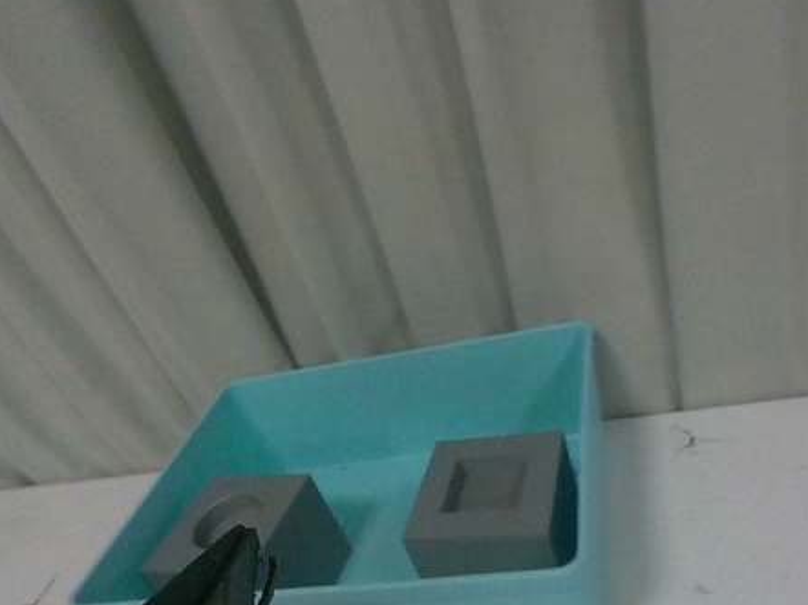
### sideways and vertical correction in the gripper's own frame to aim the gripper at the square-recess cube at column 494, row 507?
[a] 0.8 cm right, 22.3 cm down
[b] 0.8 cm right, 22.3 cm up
[a]

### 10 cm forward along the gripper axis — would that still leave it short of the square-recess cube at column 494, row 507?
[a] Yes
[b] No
[a]

